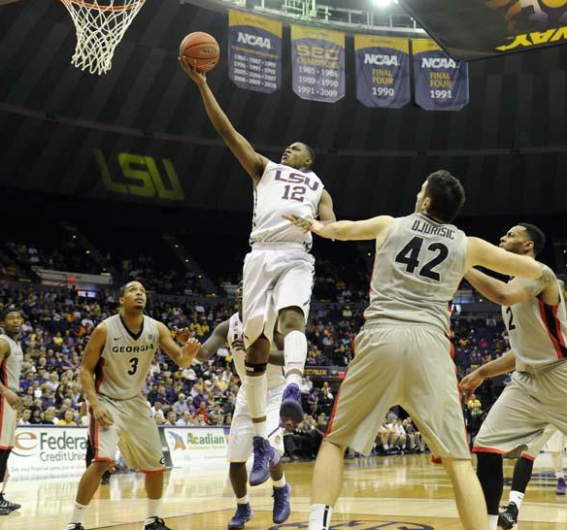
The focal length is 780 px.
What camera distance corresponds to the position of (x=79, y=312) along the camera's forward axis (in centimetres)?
2567

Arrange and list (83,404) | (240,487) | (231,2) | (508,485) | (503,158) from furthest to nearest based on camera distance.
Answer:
1. (503,158)
2. (231,2)
3. (83,404)
4. (508,485)
5. (240,487)

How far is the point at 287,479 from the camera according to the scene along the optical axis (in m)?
12.6

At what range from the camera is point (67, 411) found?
14826 millimetres

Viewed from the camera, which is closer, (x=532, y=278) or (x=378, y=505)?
(x=532, y=278)

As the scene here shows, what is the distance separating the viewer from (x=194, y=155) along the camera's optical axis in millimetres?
28230

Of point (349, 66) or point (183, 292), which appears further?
point (183, 292)

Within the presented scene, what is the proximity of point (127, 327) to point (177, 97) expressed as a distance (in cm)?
2111

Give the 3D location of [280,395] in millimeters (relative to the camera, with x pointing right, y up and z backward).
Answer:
(-29, -1117, -6726)

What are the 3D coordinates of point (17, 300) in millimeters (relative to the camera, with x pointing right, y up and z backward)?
(-8406, -1121, -24834)

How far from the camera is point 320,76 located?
67.4ft

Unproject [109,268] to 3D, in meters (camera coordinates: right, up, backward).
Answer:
(-7.05, -0.14, -31.70)

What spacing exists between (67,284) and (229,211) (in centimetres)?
676

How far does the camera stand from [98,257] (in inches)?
1253

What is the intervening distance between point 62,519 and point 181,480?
5.09m

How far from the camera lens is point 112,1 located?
14.7 metres

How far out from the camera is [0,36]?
22.2 m

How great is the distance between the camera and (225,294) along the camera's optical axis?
108ft

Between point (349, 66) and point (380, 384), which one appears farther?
point (349, 66)

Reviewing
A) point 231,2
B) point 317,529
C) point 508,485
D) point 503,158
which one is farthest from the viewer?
point 503,158

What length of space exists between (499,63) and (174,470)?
1799 cm

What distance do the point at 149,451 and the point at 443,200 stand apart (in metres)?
3.09

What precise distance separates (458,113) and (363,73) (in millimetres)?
7802
